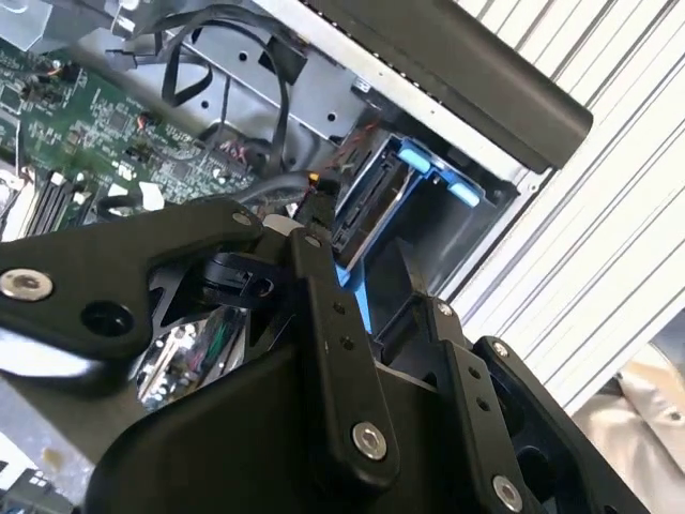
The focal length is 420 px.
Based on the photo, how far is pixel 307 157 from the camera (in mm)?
351

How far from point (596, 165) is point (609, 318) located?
157 mm

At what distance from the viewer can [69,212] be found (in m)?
0.329

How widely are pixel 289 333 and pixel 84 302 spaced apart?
4.0 cm

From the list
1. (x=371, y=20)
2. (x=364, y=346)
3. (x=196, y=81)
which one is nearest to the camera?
(x=364, y=346)

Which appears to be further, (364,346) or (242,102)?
(242,102)

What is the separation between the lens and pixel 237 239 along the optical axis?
10.5 centimetres

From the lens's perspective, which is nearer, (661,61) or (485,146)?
(485,146)

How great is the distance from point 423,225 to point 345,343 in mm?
231

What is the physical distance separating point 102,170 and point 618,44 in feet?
1.407

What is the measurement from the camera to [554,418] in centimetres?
9.7

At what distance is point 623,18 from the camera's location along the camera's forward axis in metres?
0.332

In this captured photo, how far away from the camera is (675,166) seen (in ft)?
1.204

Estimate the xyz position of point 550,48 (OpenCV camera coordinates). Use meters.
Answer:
(0.169, -0.168, 0.338)

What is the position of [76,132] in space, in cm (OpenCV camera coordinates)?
(-20.8, -9.7, 32.9)

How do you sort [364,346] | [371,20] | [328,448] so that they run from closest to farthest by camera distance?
[328,448] → [364,346] → [371,20]

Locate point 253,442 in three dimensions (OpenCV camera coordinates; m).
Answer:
(-0.013, 0.028, 0.064)

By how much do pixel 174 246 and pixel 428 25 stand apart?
0.149 m

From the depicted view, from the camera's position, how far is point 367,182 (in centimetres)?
21.9

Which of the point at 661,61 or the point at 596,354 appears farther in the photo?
the point at 596,354

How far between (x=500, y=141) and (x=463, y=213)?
0.234ft

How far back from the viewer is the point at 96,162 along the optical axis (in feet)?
1.107

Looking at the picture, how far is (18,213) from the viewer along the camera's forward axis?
1.145 ft
